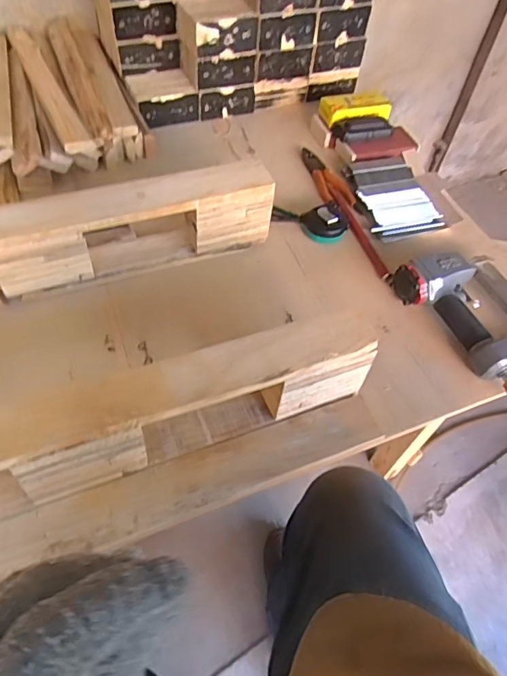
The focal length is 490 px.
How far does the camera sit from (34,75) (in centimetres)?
84.3

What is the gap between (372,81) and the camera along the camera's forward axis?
1371mm

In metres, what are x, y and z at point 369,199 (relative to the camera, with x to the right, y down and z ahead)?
(0.199, -0.238, 0.843)

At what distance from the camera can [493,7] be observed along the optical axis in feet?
4.16

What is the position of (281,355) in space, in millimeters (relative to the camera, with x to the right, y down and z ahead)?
(29, 18, 515)

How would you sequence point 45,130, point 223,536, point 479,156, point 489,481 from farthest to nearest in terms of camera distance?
1. point 479,156
2. point 489,481
3. point 223,536
4. point 45,130

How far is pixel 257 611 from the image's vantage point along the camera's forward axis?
3.289 feet

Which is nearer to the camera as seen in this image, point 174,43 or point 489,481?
point 174,43

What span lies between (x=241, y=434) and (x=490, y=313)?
16.20 inches

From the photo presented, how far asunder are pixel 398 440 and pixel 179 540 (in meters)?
0.51

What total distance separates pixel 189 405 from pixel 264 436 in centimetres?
13.3

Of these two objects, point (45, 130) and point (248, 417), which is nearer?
point (248, 417)

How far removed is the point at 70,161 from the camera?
78.8cm

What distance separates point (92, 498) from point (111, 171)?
1.906 ft

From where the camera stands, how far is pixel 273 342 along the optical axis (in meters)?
0.53

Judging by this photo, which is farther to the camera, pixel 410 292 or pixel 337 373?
pixel 410 292

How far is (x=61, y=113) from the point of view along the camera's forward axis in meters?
0.80

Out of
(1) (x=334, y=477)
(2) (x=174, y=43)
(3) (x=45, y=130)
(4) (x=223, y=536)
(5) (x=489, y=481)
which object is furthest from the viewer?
(5) (x=489, y=481)

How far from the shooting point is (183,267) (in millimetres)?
723

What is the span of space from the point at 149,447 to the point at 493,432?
97.3 centimetres

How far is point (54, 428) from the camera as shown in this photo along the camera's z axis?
446mm

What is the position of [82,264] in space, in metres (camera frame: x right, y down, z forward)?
(-0.234, -0.101, 0.670)

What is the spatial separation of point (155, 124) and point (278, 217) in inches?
12.73
